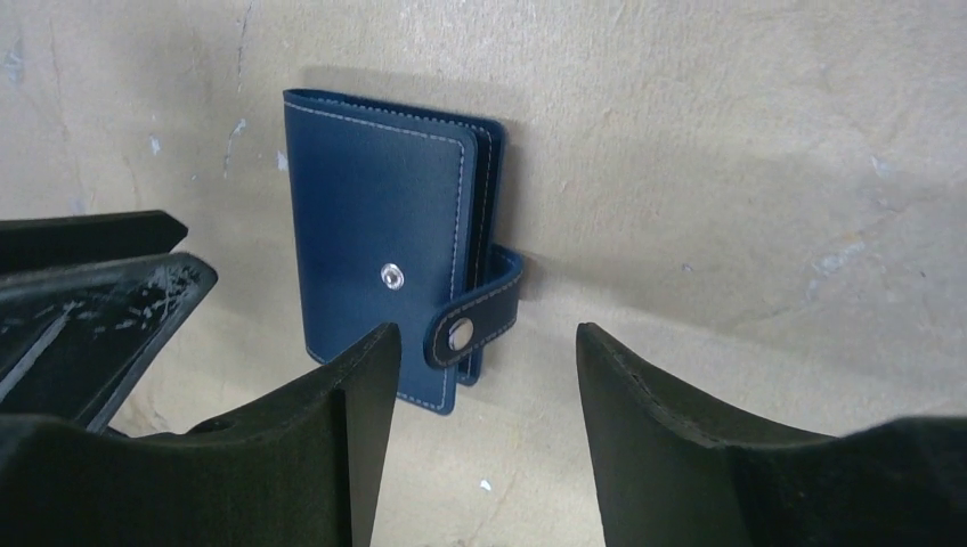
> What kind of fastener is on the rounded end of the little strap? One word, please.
Snap
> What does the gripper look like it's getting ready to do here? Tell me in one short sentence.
It seems to be about to pick up a dark blue wallet.
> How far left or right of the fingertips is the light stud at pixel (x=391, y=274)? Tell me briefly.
Around 0.032 meters left.
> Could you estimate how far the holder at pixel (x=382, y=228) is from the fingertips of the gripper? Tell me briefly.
0.048 meters.
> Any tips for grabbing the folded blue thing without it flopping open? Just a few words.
Squeeze both covers together gently
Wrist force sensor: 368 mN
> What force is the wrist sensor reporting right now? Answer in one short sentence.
The wrist force sensor reads 368 mN.
